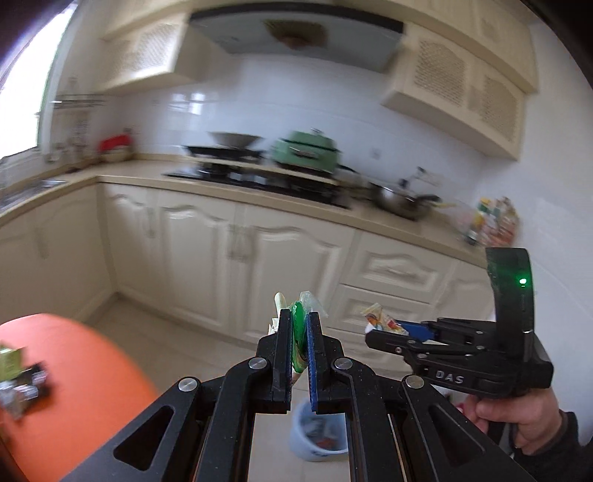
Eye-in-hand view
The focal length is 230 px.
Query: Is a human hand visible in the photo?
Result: Yes, at the lower right.
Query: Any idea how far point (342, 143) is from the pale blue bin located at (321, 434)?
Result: 1.344 metres
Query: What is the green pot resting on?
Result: The green pot is resting on the stove.
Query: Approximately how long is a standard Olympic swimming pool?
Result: A standard Olympic swimming pool is 50 metres long.
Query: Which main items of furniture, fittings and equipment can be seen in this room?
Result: Cabinets, countertop, stove, range hood, round table, bin and black grippers.
